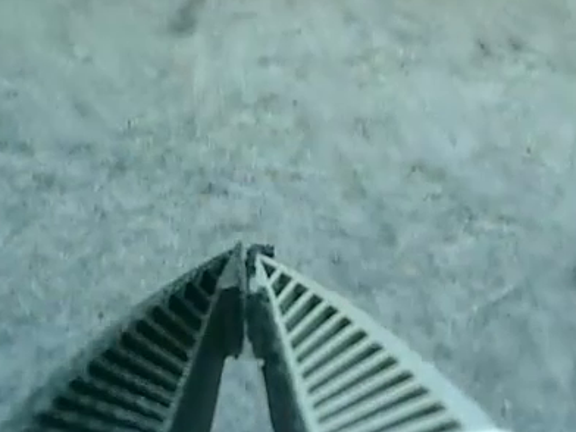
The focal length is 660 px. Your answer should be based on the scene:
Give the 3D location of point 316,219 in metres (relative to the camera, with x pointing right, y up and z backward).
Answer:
(0.009, -0.001, -0.215)

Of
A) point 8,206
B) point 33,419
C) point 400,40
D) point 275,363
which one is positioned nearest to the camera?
point 33,419

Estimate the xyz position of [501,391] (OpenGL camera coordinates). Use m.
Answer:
(0.059, -0.049, -0.190)

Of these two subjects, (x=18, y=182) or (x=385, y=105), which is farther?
(x=385, y=105)

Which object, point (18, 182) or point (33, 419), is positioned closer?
point (33, 419)

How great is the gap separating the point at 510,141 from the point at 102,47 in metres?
0.157

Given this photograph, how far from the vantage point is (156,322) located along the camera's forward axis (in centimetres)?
10.7

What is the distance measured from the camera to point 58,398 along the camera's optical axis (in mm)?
89

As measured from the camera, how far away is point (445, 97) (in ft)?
0.807

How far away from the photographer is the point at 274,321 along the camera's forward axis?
0.110 meters

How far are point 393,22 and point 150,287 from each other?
0.147m

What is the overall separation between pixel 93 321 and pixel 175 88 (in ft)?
0.302

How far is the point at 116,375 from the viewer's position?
9.3 centimetres

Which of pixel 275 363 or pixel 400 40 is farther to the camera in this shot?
pixel 400 40

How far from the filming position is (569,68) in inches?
10.15

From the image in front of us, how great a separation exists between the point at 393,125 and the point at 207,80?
0.233 ft

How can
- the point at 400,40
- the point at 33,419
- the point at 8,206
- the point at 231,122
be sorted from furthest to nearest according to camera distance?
the point at 400,40, the point at 231,122, the point at 8,206, the point at 33,419

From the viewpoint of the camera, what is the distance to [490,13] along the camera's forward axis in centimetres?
27.2

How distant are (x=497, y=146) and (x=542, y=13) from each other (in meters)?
0.079

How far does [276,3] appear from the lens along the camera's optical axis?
0.270 meters

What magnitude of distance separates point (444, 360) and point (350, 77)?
4.38 inches

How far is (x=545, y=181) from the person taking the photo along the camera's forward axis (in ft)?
0.748

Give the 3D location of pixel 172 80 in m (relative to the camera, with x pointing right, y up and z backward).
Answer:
(-0.043, 0.051, -0.244)
